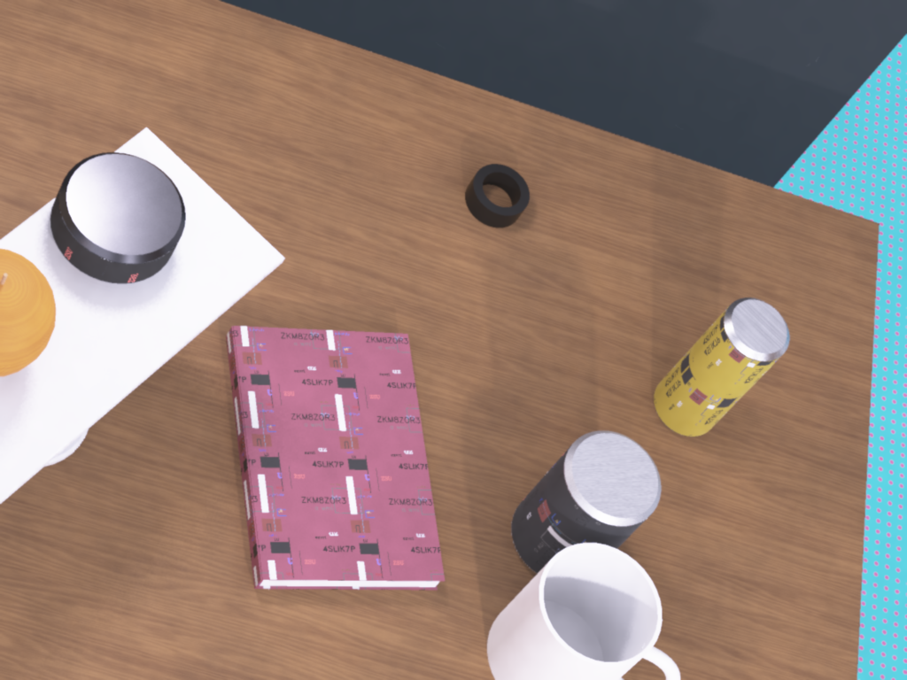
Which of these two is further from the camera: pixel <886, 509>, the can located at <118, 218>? pixel <886, 509>
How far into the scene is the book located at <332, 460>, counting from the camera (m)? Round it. roughly 1.8 metres
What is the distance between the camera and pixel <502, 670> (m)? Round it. roughly 1.8 metres
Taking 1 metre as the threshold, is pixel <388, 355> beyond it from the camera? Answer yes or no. yes
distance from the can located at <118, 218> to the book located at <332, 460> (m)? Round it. roughly 0.3 metres
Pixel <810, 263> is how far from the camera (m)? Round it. roughly 2.1 metres
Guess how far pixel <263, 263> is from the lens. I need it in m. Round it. roughly 1.7 metres
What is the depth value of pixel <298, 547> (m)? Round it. roughly 1.8 metres
